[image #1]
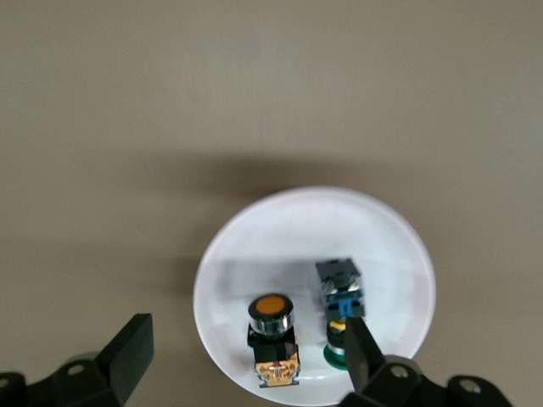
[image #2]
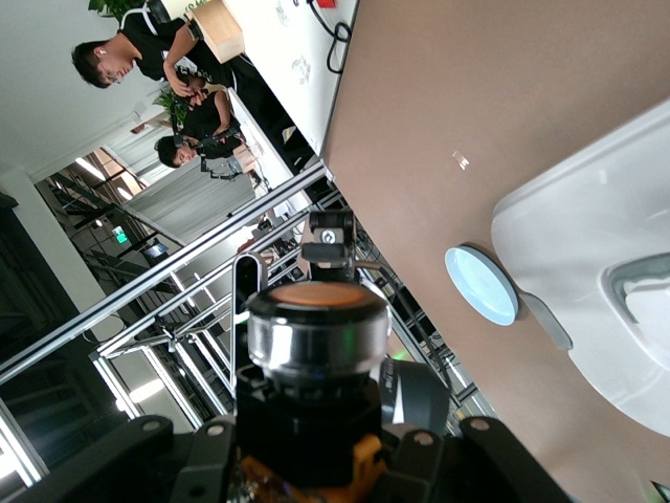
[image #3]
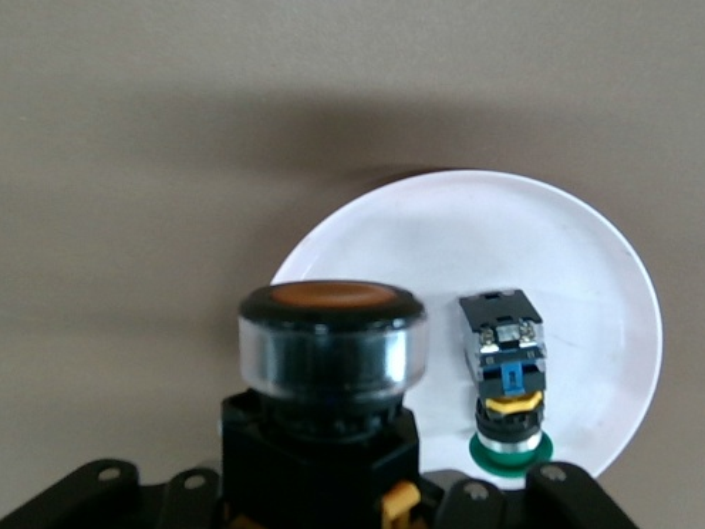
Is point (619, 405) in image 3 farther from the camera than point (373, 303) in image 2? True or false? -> True
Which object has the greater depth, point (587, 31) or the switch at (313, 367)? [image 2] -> Point (587, 31)
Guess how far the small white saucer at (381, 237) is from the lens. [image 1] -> About 26.5 centimeters
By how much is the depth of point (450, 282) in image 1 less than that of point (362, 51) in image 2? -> 40.6 centimeters
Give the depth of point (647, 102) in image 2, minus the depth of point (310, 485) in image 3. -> 24.7 centimeters
